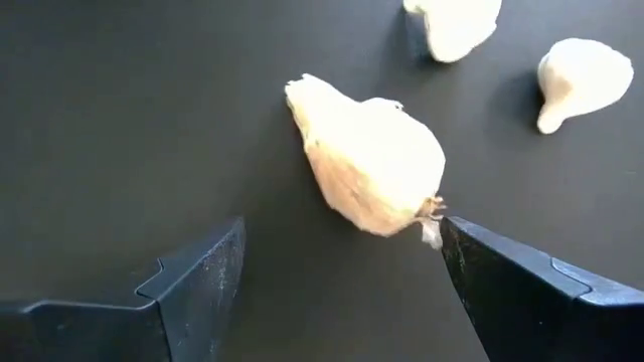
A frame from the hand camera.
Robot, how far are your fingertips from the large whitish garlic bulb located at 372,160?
3.0 centimeters

